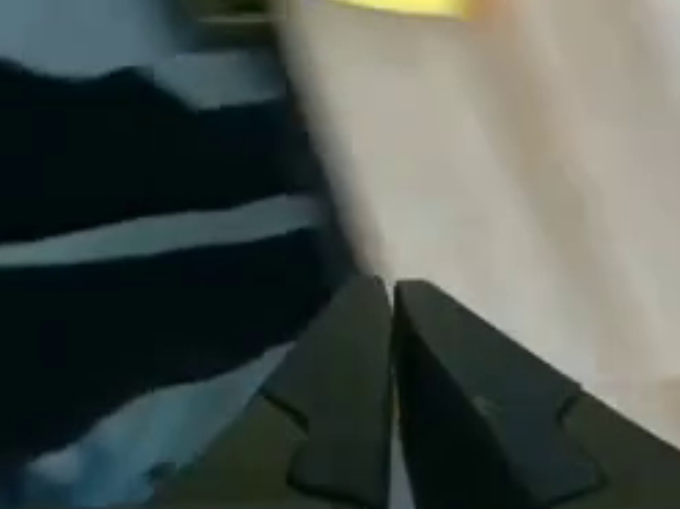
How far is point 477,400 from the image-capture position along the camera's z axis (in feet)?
0.250

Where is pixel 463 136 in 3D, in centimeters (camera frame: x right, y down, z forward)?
(4.8, -4.6, 34.7)

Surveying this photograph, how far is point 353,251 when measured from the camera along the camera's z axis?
0.388 meters

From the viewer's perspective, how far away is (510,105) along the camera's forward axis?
33.5cm

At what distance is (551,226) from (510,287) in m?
0.030

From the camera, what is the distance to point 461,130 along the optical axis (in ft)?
1.141

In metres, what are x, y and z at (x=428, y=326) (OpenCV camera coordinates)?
(0.009, 0.007, 0.092)

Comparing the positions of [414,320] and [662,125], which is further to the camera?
[662,125]

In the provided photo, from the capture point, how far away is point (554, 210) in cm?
33.2

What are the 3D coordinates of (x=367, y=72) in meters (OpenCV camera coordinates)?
(0.011, -0.076, 0.368)

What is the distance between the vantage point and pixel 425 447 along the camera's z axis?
9.2 centimetres

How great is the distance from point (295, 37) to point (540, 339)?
164 millimetres

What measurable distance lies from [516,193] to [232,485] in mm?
289

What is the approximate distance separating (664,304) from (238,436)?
27.2 cm

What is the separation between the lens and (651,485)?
6.3 cm

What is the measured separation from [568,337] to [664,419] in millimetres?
43

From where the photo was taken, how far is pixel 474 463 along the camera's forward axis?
7.6 centimetres

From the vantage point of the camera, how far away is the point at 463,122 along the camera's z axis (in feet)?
1.136

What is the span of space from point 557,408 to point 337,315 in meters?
0.030
